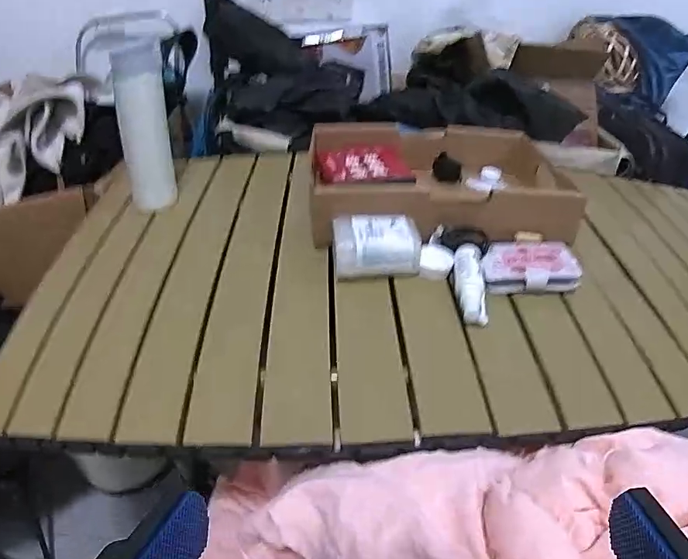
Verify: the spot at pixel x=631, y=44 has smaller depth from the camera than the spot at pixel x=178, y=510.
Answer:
No
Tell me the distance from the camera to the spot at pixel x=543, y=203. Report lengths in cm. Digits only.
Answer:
49.2
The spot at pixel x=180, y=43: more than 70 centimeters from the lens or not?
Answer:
Yes
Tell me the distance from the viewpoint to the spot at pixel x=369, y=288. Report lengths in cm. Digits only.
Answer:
46.1
